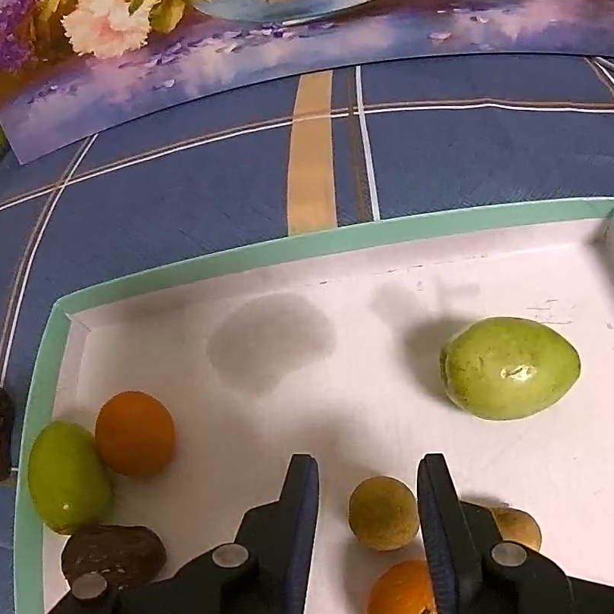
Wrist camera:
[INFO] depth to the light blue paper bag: light blue paper bag not visible
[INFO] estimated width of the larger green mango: 38 millimetres
